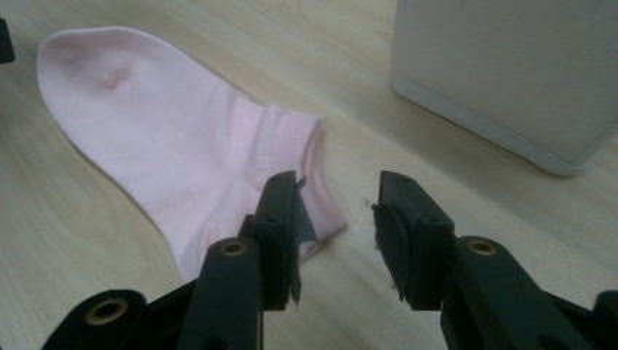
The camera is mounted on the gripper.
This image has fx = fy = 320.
camera to the spot at [354, 47] distance pls
[centimeters] Round it.
20
camera to the spot at [216, 271] distance pls
[centimeters] Round it.
6
camera to the spot at [133, 61] distance pls
[centimeters] Round it.
20
camera to the spot at [472, 200] distance pls
[centimeters] Round it.
14
camera to the spot at [325, 111] distance pls
[centimeters] Round it.
18
camera to the spot at [496, 302] distance pls
[centimeters] Round it.
5
How far away from the viewer does the spot at [77, 110] sit? [centimeters] Round it.
20
